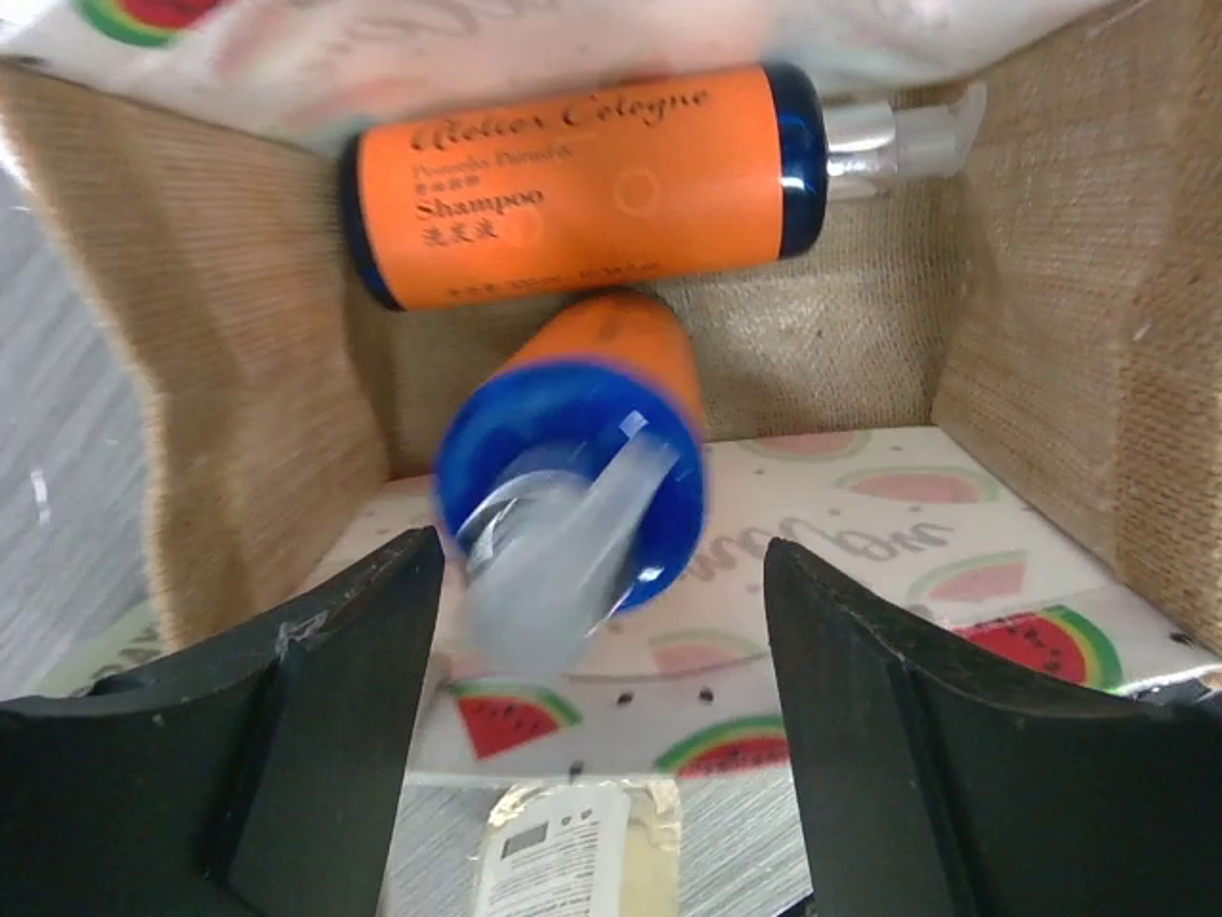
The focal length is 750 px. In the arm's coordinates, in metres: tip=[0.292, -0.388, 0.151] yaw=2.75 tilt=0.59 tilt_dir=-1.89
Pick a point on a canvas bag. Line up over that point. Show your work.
Canvas bag: at (1028, 300)
Spot straight below the gripper: (600, 547)
Offset right in the image ~ 0.105 m
Offset up in the image ~ 0.045 m
Image right, in the arm's axes = (cos(yaw), sin(yaw)) = (cos(2.75), sin(2.75)) = (-0.924, 0.382)
Image up, in the arm's axes = (-sin(yaw), cos(yaw)) = (-0.382, -0.924)
Move = offset right * image right + offset up * image up = 0.105 * (-0.924, 0.382) + 0.045 * (-0.382, -0.924) = (-0.114, -0.001) m
Target = tip + move = (0.292, -0.388) + (-0.114, -0.001) = (0.178, -0.389) m
Distance to move = sqrt((-0.114)**2 + (-0.001)**2) = 0.114 m
Lined up already (within 0.02 m)? 0.114 >= 0.02, so no
